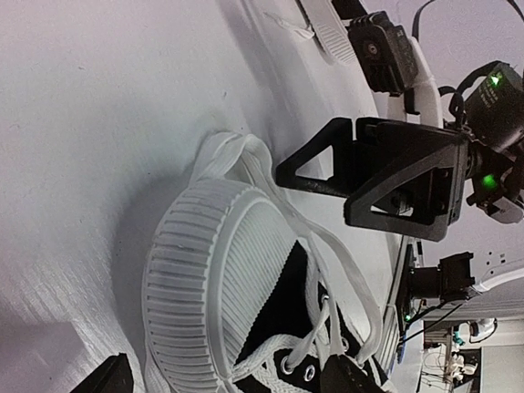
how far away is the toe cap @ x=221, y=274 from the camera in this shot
Approximately 0.11 m.
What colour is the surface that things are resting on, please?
White or pale grey
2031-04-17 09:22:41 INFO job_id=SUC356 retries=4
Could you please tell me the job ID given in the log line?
The job ID in the log line is SUC356.
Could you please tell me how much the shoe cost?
Can't tell from the photo
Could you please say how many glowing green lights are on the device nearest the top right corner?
There are two glowing green lights on it.
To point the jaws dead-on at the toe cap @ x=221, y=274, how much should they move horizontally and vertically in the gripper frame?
It needs 0.00 m left and 0.02 m up.
